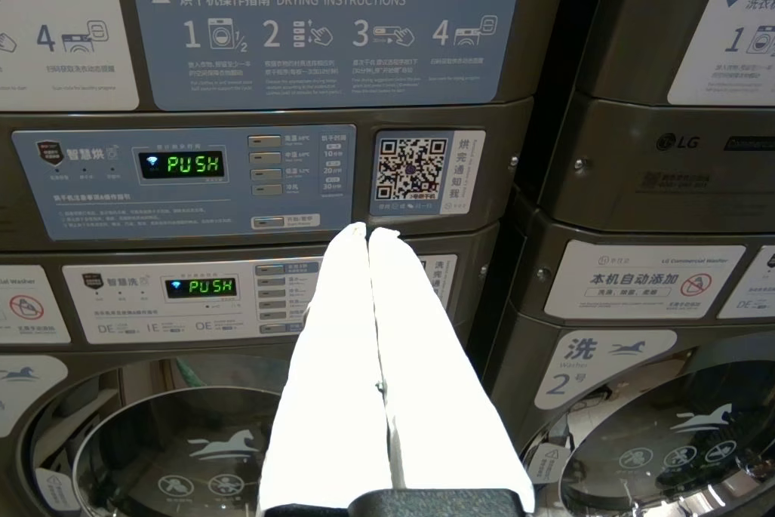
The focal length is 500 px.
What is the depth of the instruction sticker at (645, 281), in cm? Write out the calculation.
Physical size ≈ 19.1 cm
Endpoints: (555, 279), (723, 283)
Apparent size = sqrt((723 - 555)^2 + (283 - 279)^2) = 168 px
Distance = focal length * physical size / apparent size = 500 * 19.1 / 168 = 56.8 cm
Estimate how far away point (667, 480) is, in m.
0.83
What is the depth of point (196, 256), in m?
0.48
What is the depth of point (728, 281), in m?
0.56
